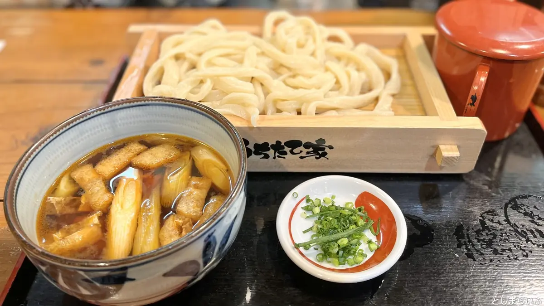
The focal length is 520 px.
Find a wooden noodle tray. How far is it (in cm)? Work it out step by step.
Pixel: (347, 136)
Edges: (122, 79), (483, 136)
Span in pixels = sqrt((483 - 122)^2 + (136 - 79)^2) = 365 px
Physical span: about 26.3 cm
Distance from the camera = focal length * physical span / span in pixels = 520 * 26.3 / 365 = 37.5 cm
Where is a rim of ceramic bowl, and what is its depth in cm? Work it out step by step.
Pixel: (136, 258)
Edges: (8, 225), (245, 153)
Span in pixels = sqrt((245 - 8)^2 + (225 - 153)^2) = 248 px
Physical span: about 12.7 cm
Distance from the camera = focal length * physical span / span in pixels = 520 * 12.7 / 248 = 26.6 cm
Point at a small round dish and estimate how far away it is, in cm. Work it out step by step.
Pixel: (342, 196)
Edges: (277, 216), (405, 238)
Span in pixels = sqrt((405 - 277)^2 + (238 - 216)^2) = 130 px
Physical span: about 8.2 cm
Distance from the camera = focal length * physical span / span in pixels = 520 * 8.2 / 130 = 32.8 cm
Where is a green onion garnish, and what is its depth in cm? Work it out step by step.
Pixel: (338, 230)
Edges: (302, 207), (374, 250)
Span in pixels = sqrt((374 - 302)^2 + (250 - 207)^2) = 84 px
Physical span: about 5.2 cm
Distance from the camera = focal length * physical span / span in pixels = 520 * 5.2 / 84 = 32.2 cm
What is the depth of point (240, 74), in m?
0.401
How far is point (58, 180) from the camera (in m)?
0.319
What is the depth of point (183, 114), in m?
0.335
